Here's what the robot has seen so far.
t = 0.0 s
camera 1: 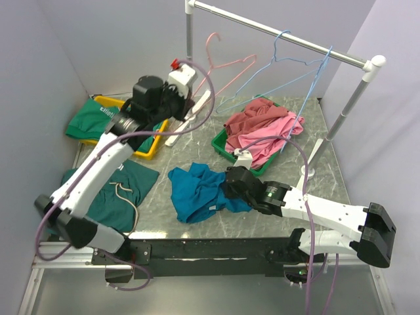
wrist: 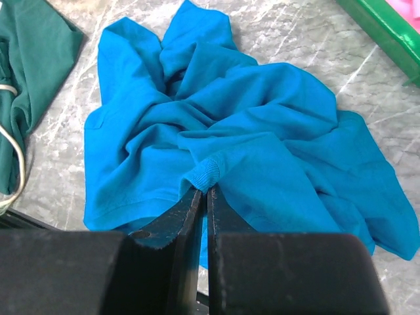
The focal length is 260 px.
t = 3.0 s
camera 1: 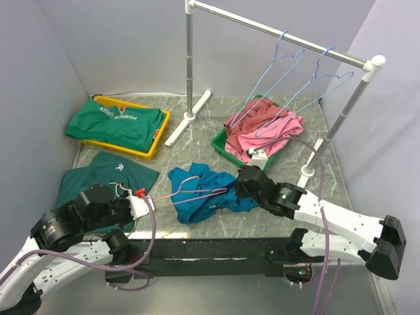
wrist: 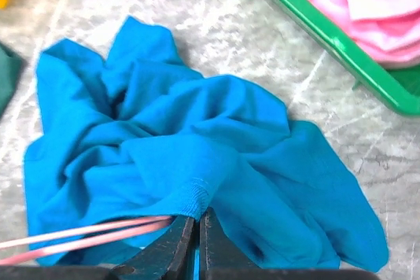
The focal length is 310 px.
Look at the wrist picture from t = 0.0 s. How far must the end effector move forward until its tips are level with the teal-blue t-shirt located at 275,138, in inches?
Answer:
Along the gripper's pointing direction, the teal-blue t-shirt located at 275,138 lies ahead of the fingertips by 2 in.
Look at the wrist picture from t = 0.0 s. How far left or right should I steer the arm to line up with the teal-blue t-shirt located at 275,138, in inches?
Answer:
For the fingers to line up with the teal-blue t-shirt located at 275,138, the hand should shift 2 in to the right.
